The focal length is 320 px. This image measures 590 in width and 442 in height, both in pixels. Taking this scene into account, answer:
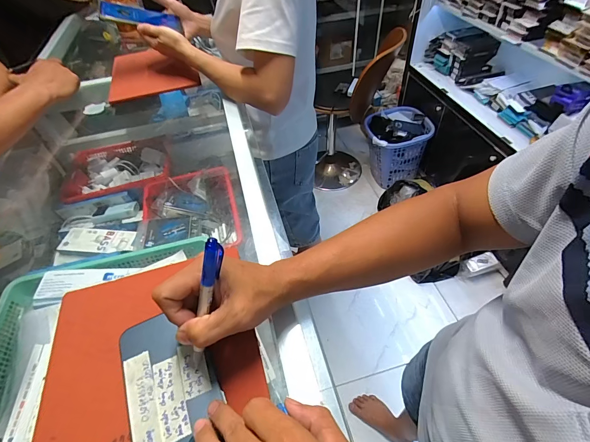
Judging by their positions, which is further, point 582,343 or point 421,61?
point 421,61

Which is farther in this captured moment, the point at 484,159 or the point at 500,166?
the point at 484,159

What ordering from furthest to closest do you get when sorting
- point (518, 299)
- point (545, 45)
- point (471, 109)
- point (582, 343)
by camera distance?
1. point (471, 109)
2. point (545, 45)
3. point (518, 299)
4. point (582, 343)

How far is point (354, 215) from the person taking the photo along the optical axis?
1813mm

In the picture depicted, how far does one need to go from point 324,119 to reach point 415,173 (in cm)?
65.7

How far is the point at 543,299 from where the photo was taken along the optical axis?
0.789 ft

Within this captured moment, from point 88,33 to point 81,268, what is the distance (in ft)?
3.206

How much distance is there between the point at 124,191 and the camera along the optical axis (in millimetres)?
787

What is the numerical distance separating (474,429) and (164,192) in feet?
2.310

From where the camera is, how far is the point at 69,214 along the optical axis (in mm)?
770

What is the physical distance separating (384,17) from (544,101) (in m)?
0.995

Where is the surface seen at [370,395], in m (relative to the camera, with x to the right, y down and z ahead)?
(0.284, 0.655, 1.206)

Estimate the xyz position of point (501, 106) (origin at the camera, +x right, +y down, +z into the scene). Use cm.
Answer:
(82.4, -45.6, 128.3)

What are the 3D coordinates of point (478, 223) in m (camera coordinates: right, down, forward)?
(0.193, 0.003, 0.338)

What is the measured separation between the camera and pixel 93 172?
0.857 meters

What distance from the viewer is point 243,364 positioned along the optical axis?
1.014ft

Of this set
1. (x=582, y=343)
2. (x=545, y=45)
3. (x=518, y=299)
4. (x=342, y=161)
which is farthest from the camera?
(x=342, y=161)

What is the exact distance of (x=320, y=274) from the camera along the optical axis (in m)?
0.326

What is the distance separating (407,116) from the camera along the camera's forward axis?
1671 mm

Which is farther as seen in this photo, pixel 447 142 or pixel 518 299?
pixel 447 142

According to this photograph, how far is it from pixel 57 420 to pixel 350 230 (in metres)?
0.329

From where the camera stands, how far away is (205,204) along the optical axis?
730mm

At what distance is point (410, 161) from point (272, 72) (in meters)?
1.285
